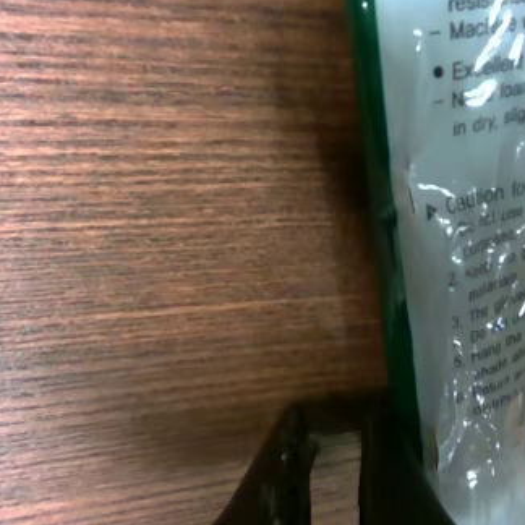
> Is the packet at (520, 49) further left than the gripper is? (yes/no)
No
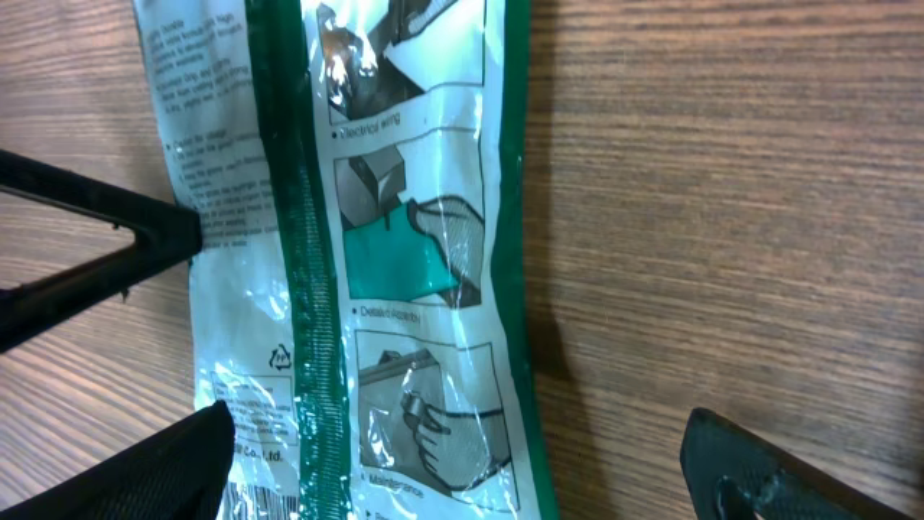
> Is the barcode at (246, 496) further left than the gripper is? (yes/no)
Yes
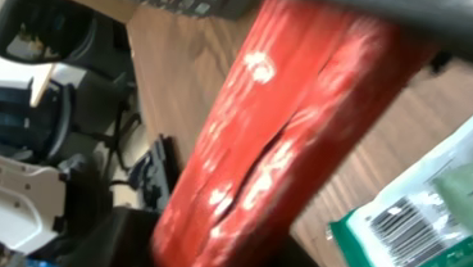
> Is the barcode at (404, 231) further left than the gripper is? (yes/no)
No
